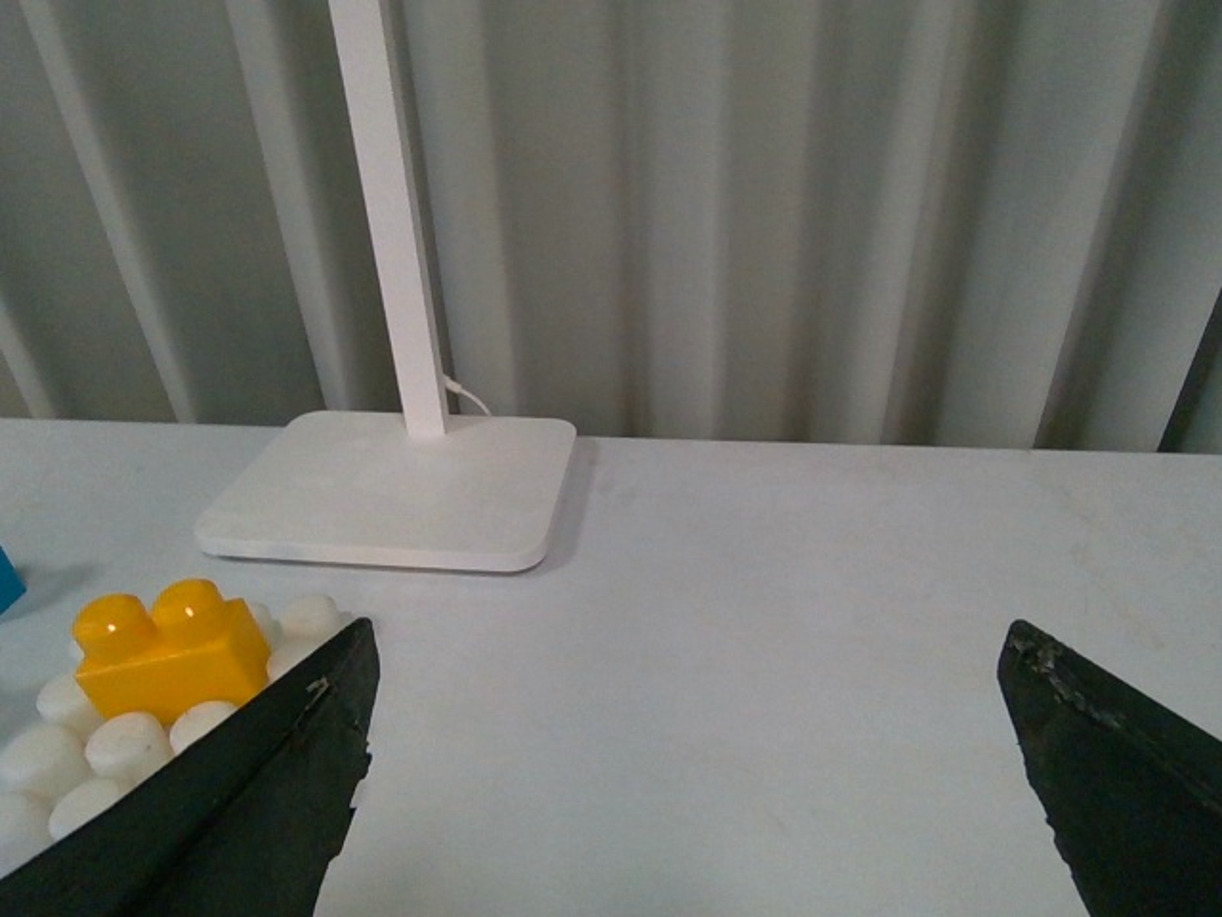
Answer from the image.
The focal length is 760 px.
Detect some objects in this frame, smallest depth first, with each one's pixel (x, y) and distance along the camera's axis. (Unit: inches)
yellow toy brick: [193, 646], 11.5 in
blue toy brick: [12, 587], 16.3 in
white lamp: [424, 486], 18.8 in

